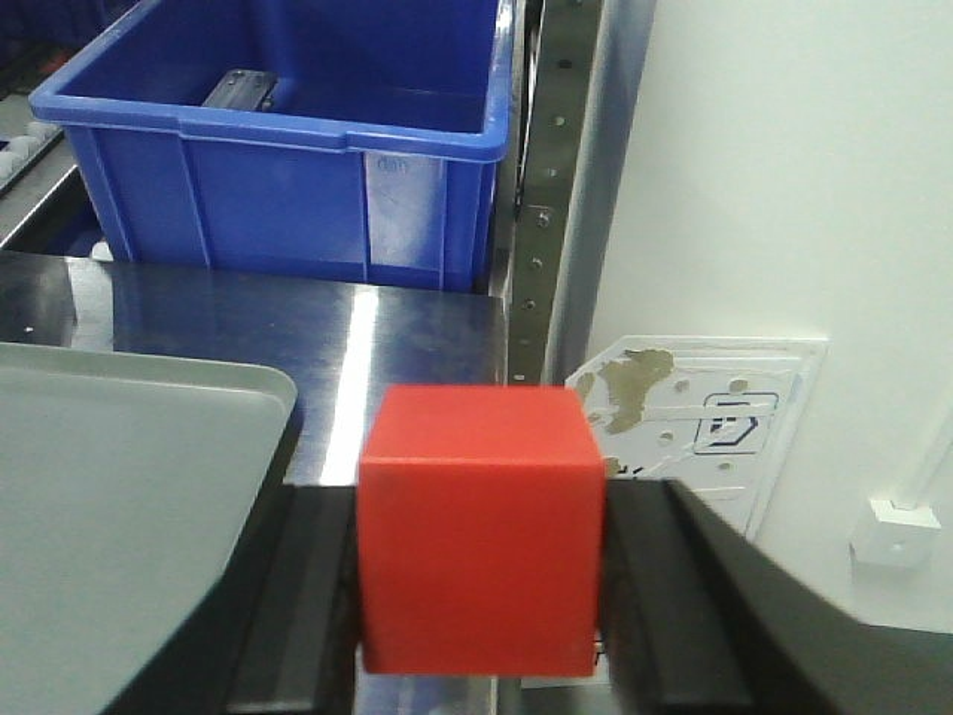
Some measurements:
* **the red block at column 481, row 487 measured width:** 3.2 centimeters
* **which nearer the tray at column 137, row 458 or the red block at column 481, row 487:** the red block
